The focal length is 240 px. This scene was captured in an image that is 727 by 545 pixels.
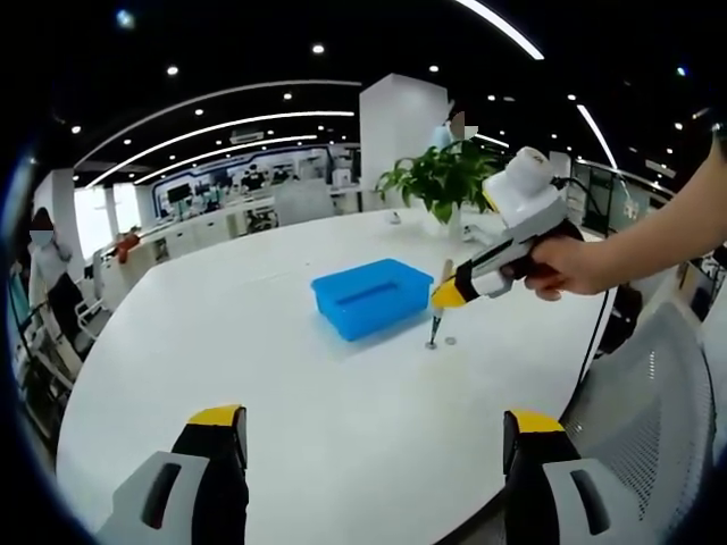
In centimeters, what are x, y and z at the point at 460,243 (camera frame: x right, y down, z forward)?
(26.4, -15.6, 70.9)

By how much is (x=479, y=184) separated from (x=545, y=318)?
451 mm

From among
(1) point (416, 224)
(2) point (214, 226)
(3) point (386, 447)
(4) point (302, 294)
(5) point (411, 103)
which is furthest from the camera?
(5) point (411, 103)

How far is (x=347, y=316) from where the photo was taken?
0.307 m

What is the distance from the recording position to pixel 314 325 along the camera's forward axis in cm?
36.6

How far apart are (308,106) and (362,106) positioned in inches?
52.93

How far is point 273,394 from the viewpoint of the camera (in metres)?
0.246

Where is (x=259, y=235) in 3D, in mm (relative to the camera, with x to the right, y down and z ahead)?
(-507, -251, 930)

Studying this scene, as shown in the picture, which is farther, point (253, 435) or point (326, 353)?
point (326, 353)

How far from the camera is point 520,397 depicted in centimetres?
22.2

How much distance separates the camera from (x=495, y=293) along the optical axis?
0.739 feet

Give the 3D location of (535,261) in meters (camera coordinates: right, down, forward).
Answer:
(0.153, -0.031, 0.193)

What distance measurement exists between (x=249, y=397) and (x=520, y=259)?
33.2cm

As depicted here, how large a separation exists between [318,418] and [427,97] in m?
3.535

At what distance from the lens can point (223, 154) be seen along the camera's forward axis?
3.725 meters

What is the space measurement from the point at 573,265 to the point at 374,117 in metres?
3.517

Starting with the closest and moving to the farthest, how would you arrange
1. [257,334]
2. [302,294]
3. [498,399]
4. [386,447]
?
1. [386,447]
2. [498,399]
3. [257,334]
4. [302,294]

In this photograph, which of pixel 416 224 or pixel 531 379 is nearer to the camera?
pixel 531 379

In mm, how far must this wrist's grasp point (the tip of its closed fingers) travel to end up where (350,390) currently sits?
154

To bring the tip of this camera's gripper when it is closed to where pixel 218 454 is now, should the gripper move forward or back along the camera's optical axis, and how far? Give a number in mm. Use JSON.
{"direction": "back", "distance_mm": 60}

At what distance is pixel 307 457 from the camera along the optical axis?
0.592 feet

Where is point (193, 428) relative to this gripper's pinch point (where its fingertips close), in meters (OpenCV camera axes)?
(-0.077, -0.004, -0.052)

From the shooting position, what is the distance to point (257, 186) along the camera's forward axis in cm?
428.6

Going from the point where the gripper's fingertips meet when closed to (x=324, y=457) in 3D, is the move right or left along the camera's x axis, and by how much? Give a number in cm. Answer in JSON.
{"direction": "left", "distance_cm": 5.2}

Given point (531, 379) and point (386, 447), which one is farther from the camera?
point (531, 379)

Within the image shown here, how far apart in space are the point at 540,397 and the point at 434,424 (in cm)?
13.6

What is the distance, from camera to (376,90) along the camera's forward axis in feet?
7.941
